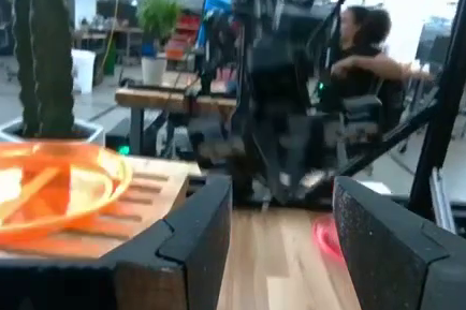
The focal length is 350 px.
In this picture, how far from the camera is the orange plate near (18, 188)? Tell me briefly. Estimated at 0.266 metres.
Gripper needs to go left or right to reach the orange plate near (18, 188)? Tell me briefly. Left for the orange plate near (18, 188).
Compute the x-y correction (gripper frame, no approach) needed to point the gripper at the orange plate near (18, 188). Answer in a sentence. You'd move 0.193 metres to the left and 0.077 metres down.
